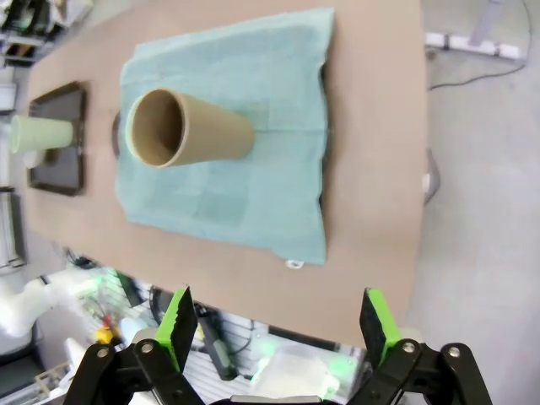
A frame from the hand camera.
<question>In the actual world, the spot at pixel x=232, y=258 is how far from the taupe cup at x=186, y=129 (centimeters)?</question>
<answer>That's roughly 25.6 cm.</answer>
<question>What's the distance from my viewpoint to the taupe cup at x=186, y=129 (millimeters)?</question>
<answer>The taupe cup at x=186, y=129 sits about 276 mm away.</answer>
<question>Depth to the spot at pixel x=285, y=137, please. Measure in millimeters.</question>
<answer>It's roughly 403 mm from the lens.</answer>
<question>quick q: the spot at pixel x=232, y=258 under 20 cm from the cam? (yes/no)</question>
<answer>No</answer>
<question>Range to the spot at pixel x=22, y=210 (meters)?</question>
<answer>Estimated at 2.803 m.</answer>
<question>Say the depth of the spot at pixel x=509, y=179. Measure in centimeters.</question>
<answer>Approximately 96.1 cm.</answer>
